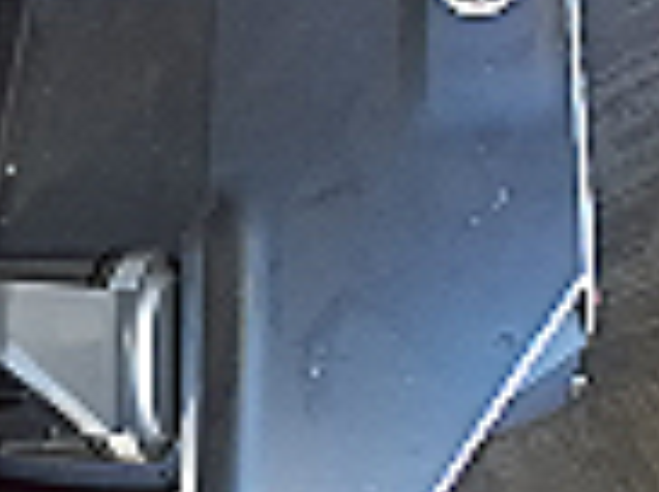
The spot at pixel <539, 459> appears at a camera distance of 26.3 in.
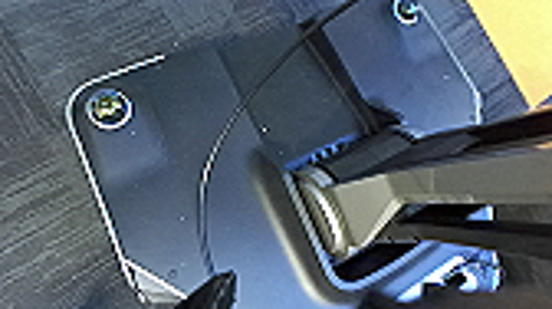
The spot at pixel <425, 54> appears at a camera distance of 21.5 in.
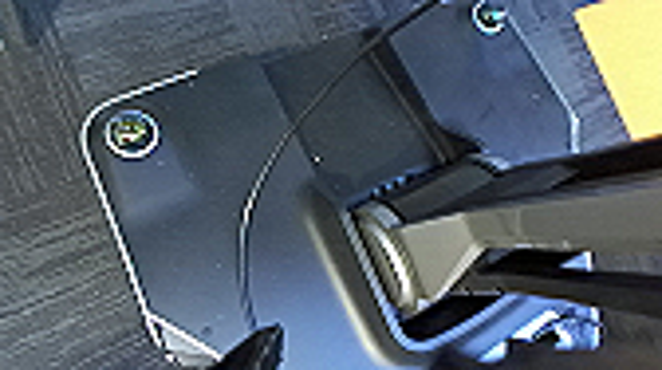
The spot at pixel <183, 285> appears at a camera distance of 14.8 in.
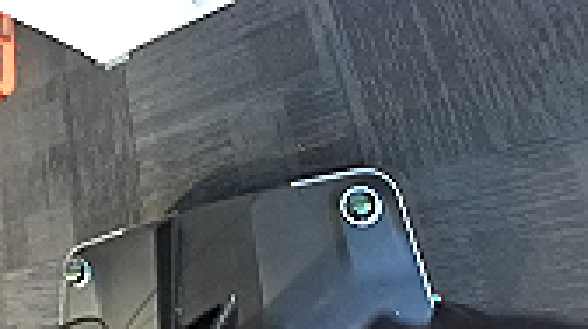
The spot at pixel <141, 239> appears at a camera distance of 22.1 in.
